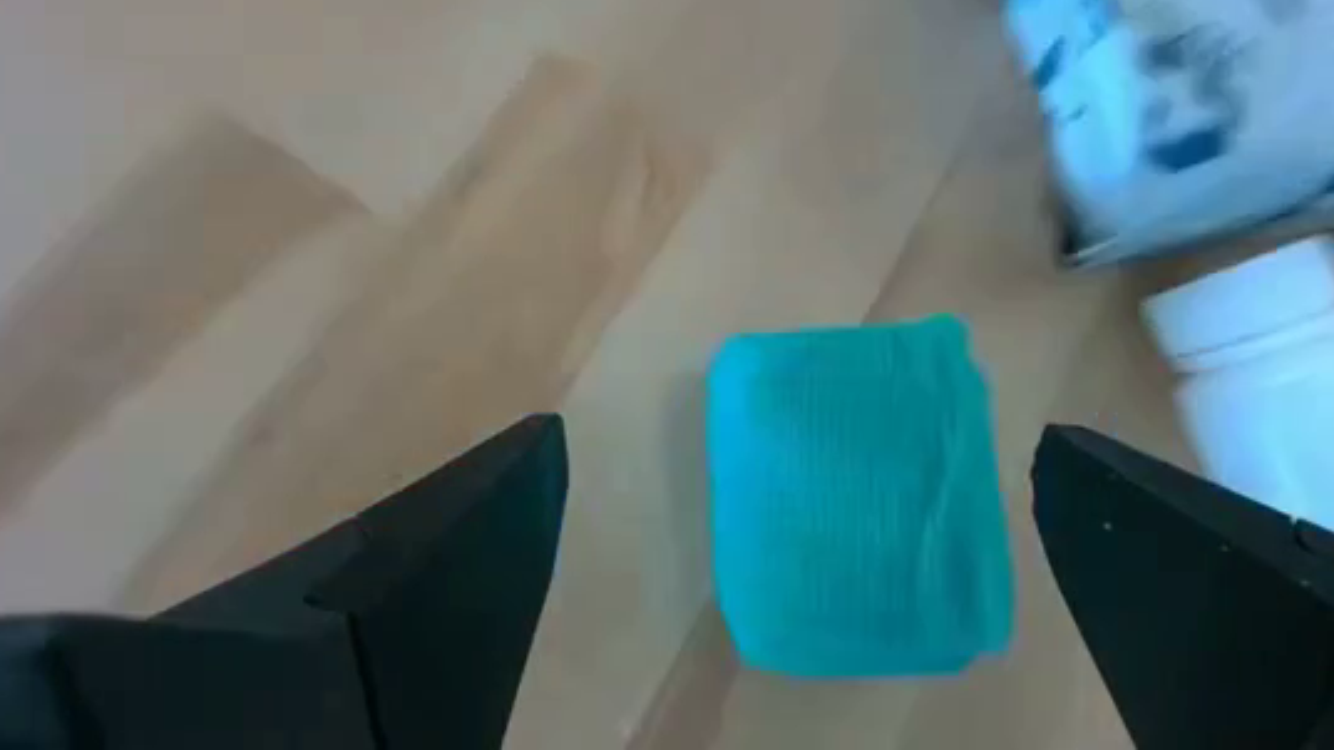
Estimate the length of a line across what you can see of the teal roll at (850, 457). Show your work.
Actual size ≈ 5.3 cm
Endpoints: (838, 329), (872, 677)
Size in the image = sqrt((872 - 838)^2 + (677 - 329)^2) = 350 px
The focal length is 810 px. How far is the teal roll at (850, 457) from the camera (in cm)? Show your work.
Distance from the camera = focal length * actual size / size in the image = 810 * 5.3 / 350 = 12.3 cm
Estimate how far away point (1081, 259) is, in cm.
17.6
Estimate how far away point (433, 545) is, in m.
0.069
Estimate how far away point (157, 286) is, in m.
0.142
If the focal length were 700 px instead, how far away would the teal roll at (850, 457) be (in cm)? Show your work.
Distance from the camera = focal length * actual size / size in the image = 700 * 5.3 / 350 = 10.6 cm
